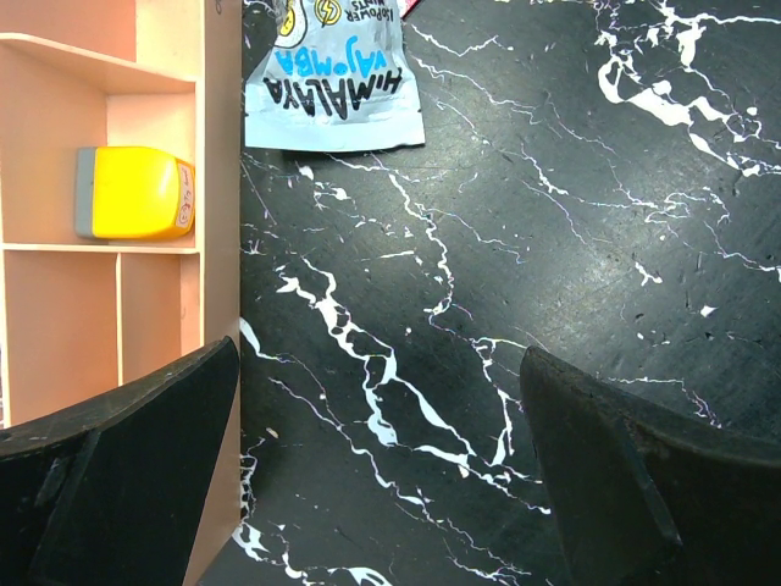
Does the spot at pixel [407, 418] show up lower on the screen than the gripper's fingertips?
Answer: yes
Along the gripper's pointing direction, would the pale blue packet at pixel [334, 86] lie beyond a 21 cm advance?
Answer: no
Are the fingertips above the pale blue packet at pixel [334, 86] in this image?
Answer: no
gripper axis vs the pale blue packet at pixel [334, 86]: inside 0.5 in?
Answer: no
